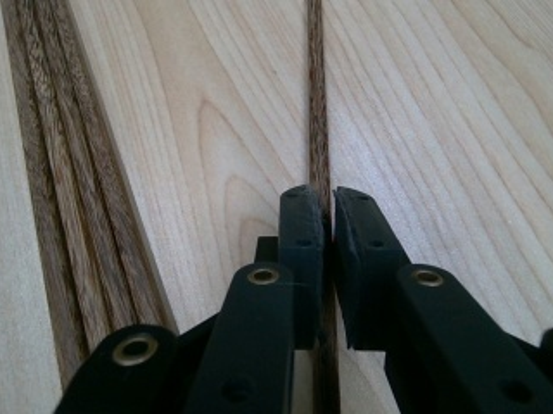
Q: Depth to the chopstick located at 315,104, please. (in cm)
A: 13.2 centimetres
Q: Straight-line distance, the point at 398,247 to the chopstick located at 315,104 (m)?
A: 0.073 metres
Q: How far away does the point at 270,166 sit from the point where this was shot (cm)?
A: 12.2 centimetres
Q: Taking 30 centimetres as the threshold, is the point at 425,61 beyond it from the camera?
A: No
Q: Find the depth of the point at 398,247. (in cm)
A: 7.5 centimetres
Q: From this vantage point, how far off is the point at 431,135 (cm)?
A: 12.7 centimetres
